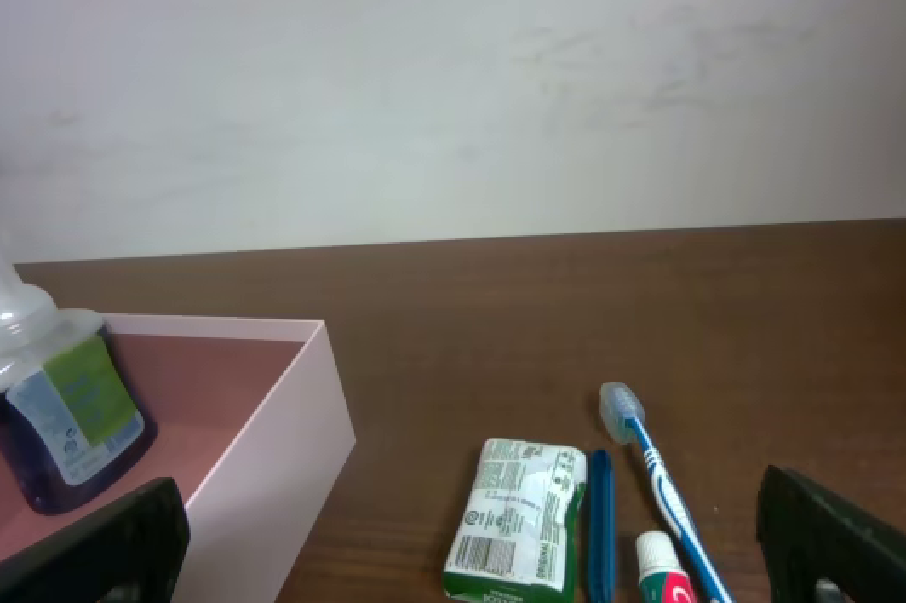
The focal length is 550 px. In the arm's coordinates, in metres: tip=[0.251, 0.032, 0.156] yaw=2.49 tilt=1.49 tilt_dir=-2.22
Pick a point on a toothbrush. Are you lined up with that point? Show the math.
Toothbrush: at (656, 464)
Where the gripper would land if it went straight down: below the image
Gap right in the image ≈ 0.095 m
Gap up in the image ≈ 0.149 m
Image right, in the arm's axes = (cos(yaw), sin(yaw)) = (cos(2.49), sin(2.49)) = (-0.795, 0.606)
Image up, in the arm's axes = (-sin(yaw), cos(yaw)) = (-0.606, -0.795)
Move = gap right × image right + gap up × image up = 0.095 × (-0.795, 0.606) + 0.149 × (-0.606, -0.795) = (-0.166, -0.061) m
Goal = tip + move = (0.251, 0.032) + (-0.166, -0.061) = (0.085, -0.029) m
Length of the move = √((-0.166)² + (-0.061)²) = 0.177 m
Lined up (within 0.02 m)? 0.177 ≥ 0.02, so no
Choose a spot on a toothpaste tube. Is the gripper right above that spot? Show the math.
Toothpaste tube: at (671, 576)
Where the gripper would land if it went straight down: below the image
Gap right in the image ≈ 0.078 m
Gap up in the image ≈ 0.079 m
Image right, in the arm's axes = (cos(yaw), sin(yaw)) = (cos(2.49), sin(2.49)) = (-0.795, 0.606)
Image up, in the arm's axes = (-sin(yaw), cos(yaw)) = (-0.606, -0.795)
Move = gap right × image right + gap up × image up = 0.078 × (-0.795, 0.606) + 0.079 × (-0.606, -0.795) = (-0.110, -0.016) m
Goal = tip + move = (0.251, 0.032) + (-0.110, -0.016) = (0.141, 0.016) m
Length of the move = √((-0.110)² + (-0.016)²) = 0.111 m
Lined up (within 0.02 m)? 0.111 ≥ 0.02, so no
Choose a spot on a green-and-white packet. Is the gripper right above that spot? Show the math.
Green-and-white packet: at (516, 522)
Where the gripper would land if it went straight down: below the image
Gap right in the image ≈ 0.017 m
Gap up in the image ≈ 0.107 m
Image right, in the arm's axes = (cos(yaw), sin(yaw)) = (cos(2.49), sin(2.49)) = (-0.795, 0.606)
Image up, in the arm's axes = (-sin(yaw), cos(yaw)) = (-0.606, -0.795)
Move = gap right × image right + gap up × image up = 0.017 × (-0.795, 0.606) + 0.107 × (-0.606, -0.795) = (-0.078, -0.075) m
Goal = tip + move = (0.251, 0.032) + (-0.078, -0.075) = (0.173, -0.043) m
Length of the move = √((-0.078)² + (-0.075)²) = 0.108 m
Lined up (within 0.02 m)? 0.108 ≥ 0.02, so no
